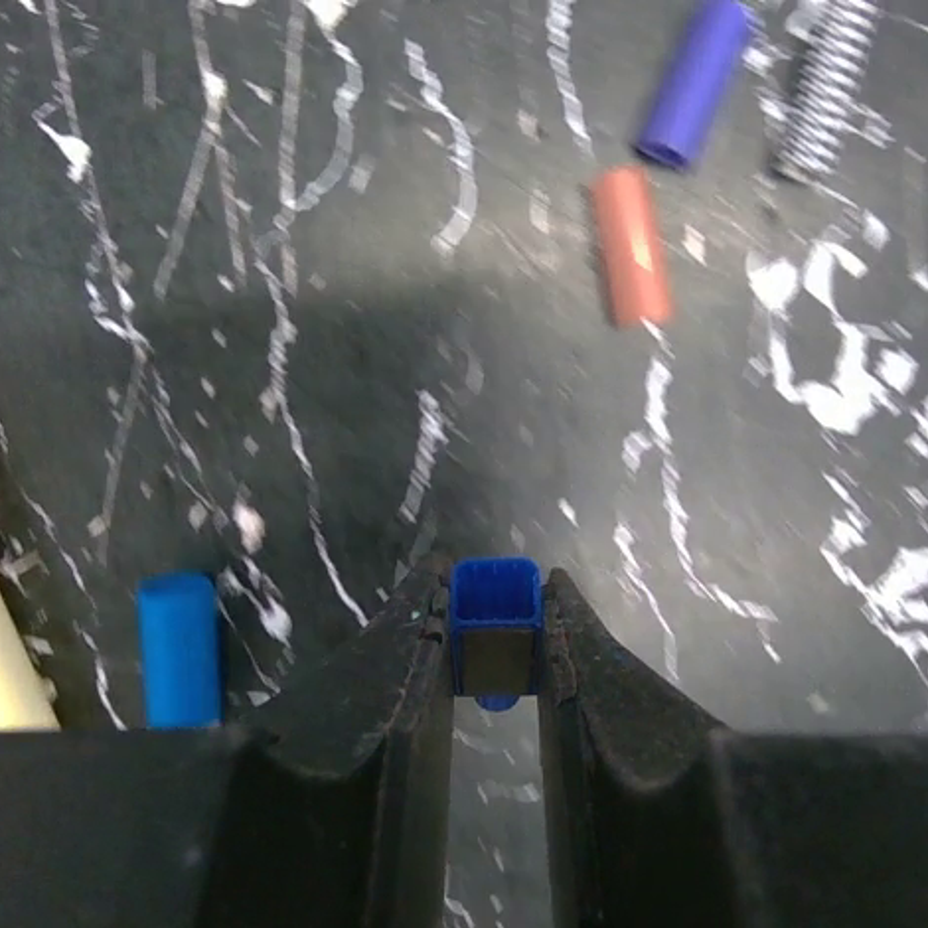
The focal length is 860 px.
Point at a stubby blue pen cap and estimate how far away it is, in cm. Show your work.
Pixel: (492, 583)
Endpoints: (495, 559), (495, 709)
Apparent size = 709 - 559 = 150 px
Real size ≈ 2.4 cm
Depth = focal length · real size / apparent size = 860 · 2.4 / 150 = 13.8 cm
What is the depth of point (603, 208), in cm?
17.2
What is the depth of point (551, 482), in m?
0.187
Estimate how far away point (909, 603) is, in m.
0.199
